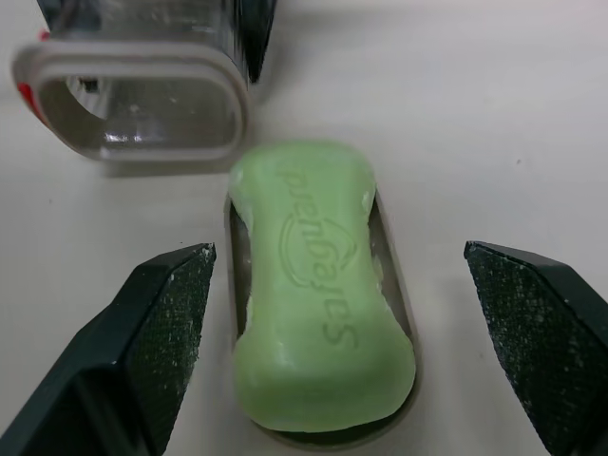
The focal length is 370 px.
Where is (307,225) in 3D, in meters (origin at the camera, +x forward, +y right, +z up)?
(0.105, 0.000, 0.001)

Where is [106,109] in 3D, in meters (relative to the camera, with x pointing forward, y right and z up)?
(0.142, -0.077, 0.046)

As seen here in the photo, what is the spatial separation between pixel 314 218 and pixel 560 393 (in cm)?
6.8

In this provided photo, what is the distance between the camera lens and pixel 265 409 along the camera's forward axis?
84 millimetres

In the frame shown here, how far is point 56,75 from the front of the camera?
4.30 inches

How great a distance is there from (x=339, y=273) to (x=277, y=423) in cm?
3.9

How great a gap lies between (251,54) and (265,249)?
0.081 meters

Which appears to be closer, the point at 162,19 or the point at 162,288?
the point at 162,288

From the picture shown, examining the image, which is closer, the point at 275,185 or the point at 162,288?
the point at 162,288

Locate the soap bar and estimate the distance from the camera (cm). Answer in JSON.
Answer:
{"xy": [318, 324], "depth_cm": 8.9}

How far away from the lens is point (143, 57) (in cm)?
10.7

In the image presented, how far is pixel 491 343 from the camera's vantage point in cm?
10.1

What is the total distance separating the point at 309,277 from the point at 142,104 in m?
0.101

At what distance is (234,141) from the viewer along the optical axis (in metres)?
0.132

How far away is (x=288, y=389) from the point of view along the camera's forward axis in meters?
0.083

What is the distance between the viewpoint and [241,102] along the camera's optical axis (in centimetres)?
12.0

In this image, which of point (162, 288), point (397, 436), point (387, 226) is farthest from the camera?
point (387, 226)

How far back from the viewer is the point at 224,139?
5.30 inches

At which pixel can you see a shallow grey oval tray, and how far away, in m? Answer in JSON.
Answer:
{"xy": [389, 250], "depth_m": 0.121}
